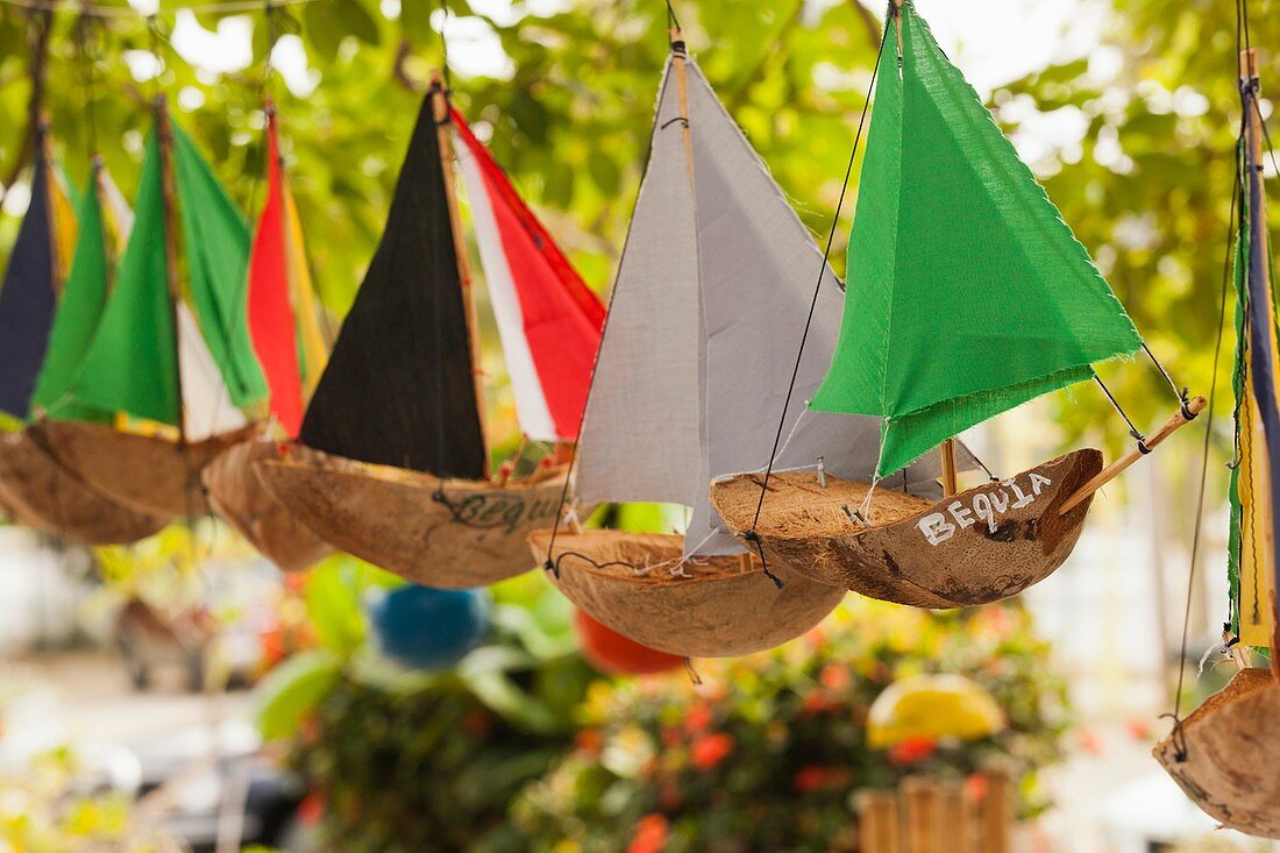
How much does the model sailboat at [704, 395] measure along its longest side (inches)?
Around 9.6 inches

How long is the hollow coconut shell at [916, 533] physically (inches)?
Around 4.8 inches

Okay, and how long is the yellow object at [932, 711] (inches)?
Around 4.7 inches

Does a 2.7 inches opening suffice to grasp the model sailboat at [704, 395] across its width? Yes or no?
No

Sanity check: how long is the rigging string at [815, 298] really (inches)?
Around 8.0 inches

